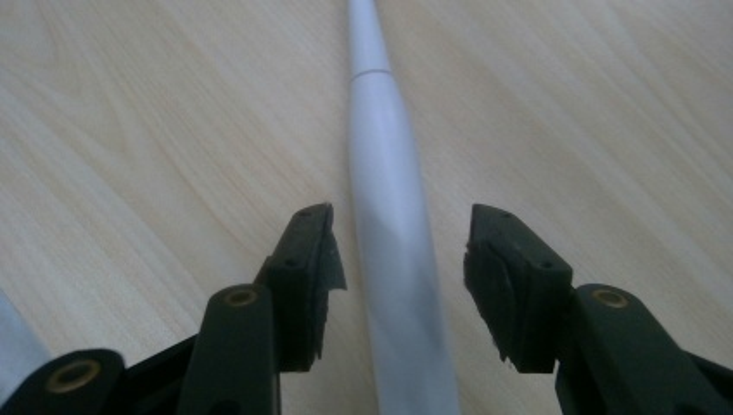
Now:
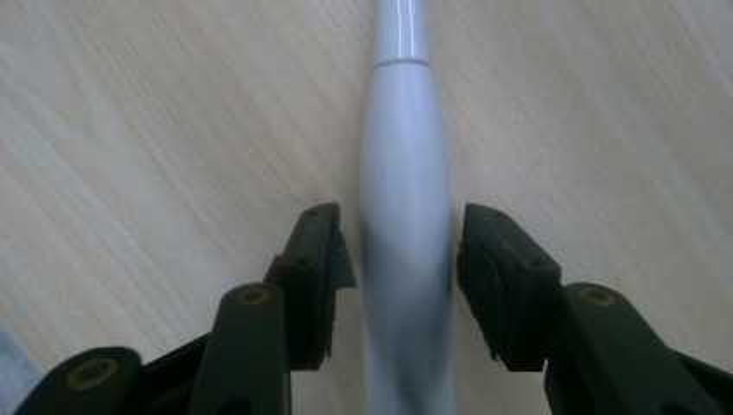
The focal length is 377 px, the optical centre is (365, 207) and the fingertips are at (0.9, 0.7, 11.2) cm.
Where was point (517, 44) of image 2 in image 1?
[455, 64]
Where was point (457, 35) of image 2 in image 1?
[410, 61]
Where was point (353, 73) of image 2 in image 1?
[335, 93]
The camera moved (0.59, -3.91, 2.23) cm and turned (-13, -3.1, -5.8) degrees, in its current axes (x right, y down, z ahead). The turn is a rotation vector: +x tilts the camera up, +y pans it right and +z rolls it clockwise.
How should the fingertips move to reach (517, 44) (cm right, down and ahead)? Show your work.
In image 1: (455, 64)
Lens distortion: small
Without the rotation = (455, 64) rotated by (13, 3.1, 5.8) degrees = (510, -36)
Shift in y = -36 - 44 = -80 px
Pixels from centre = -36 - 207 = -243 px
Depth = (focal length * move down - pixels from centre * move ahead) / shift = (377 * (-3.91) - (-243) * 2.23) / (-80) = (-1474.07 - (-541.89)) / (-80) = -932.18 / (-80) = 11.7 cm
Right of the camera = (x - centre x) * depth / focal length = (517 - 365) * 11.7 / 377 = 4.7 cm
Down from the camera = (y - centre y) * depth / focal length = (44 - 207) * 11.7 / 377 = -5.1 cm
From the fingertips = (right, down, depth) - fingertips = (4.7, -5.1, 11.7) - (0.9, 0.7, 11.2) = (3.8, -5.8, 0.5) cm
Between the fingers? no
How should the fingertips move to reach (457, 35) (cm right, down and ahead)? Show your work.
In image 1: (410, 61)
Lens distortion: small
Without the rotation = (410, 61) rotated by (13, 3.1, 5.8) degrees = (459, -43)
Shift in y = -43 - 35 = -78 px
Pixels from centre = -43 - 207 = -250 px
Depth = (focal length * move down - pixels from centre * move ahead) / shift = (377 * (-3.91) - (-250) * 2.23) / (-78) = (-1474.07 - (-557.5)) / (-78) = -916.57 / (-78) = 11.8 cm
Right of the camera = (x - centre x) * depth / focal length = (457 - 365) * 11.8 / 377 = 2.9 cm
Down from the camera = (y - centre y) * depth / focal length = (35 - 207) * 11.8 / 377 = -5.4 cm
From the fingertips = (right, down, depth) - fingertips = (2.9, -5.4, 11.8) - (0.9, 0.7, 11.2) = (2.0, -6.1, 0.6) cm
Between the fingers? no
